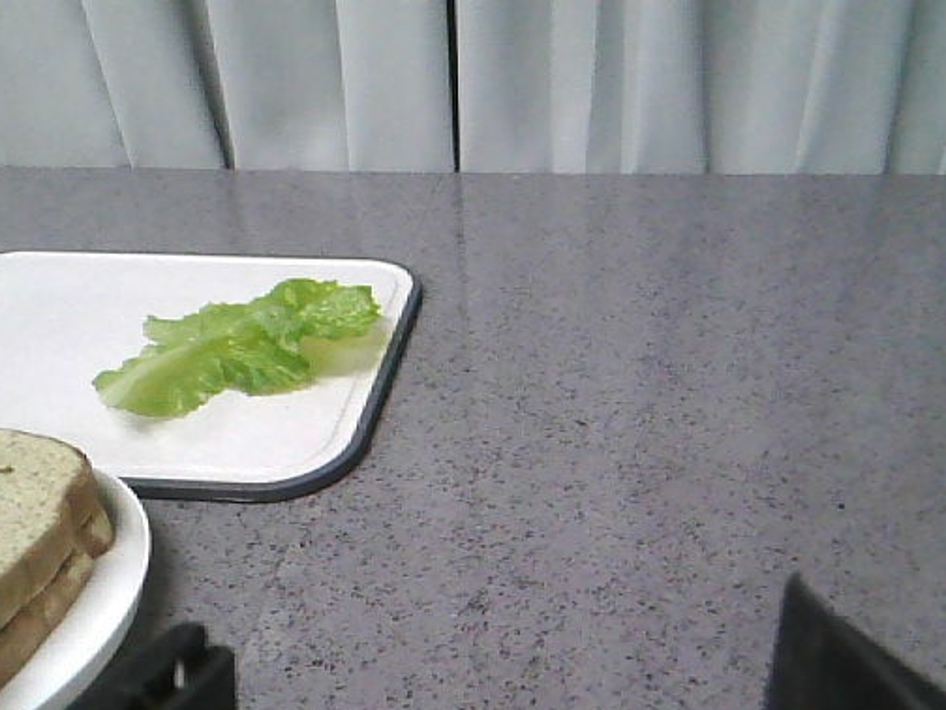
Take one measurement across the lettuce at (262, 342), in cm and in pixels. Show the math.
Physical size ≈ 14.9 cm
Endpoints: (97, 387), (379, 311)
Size in the image = √((379 - 97)² + (387 - 311)²) = 292 px
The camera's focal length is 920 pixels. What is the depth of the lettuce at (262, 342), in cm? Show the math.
Distance from the camera = focal length × physical size / size in the image = 920 × 14.9 / 292 = 46.9 cm
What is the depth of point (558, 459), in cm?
43.7
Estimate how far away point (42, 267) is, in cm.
61.3
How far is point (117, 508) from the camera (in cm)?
39.5
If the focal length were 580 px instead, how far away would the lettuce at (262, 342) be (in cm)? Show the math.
Distance from the camera = focal length × physical size / size in the image = 580 × 14.9 / 292 = 29.6 cm
